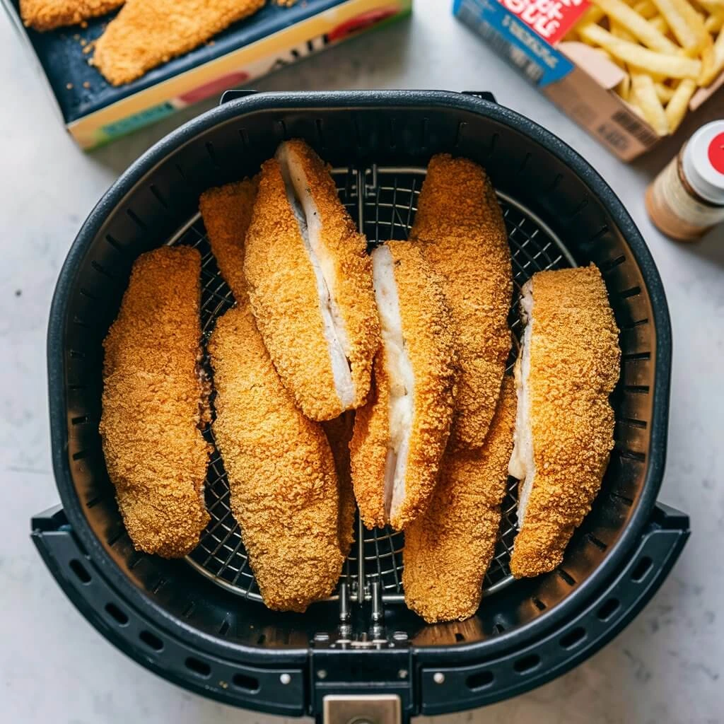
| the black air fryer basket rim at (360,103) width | 237 mm |
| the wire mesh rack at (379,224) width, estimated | 215 mm |
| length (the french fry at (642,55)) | 58 mm |
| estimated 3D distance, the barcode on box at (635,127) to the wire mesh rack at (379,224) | 129 mm |
